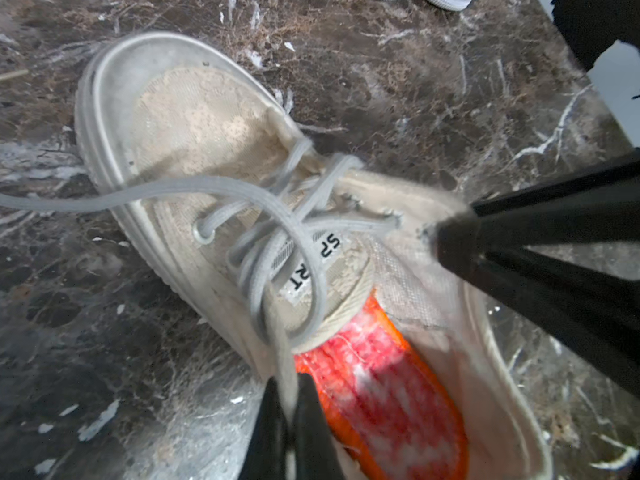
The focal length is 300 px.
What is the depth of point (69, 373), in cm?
13.2
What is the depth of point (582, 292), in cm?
10.0
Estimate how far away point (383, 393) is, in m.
0.134
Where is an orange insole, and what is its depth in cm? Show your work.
Position in the image: (393, 417)
Endpoints: (344, 446), (435, 376)
Size in pixels = √((435 - 344)² + (446 - 376)²) = 115 px
True size ≈ 5.0 cm
Depth = focal length × true size / size in pixels = 300 × 5.0 / 115 = 13.0 cm
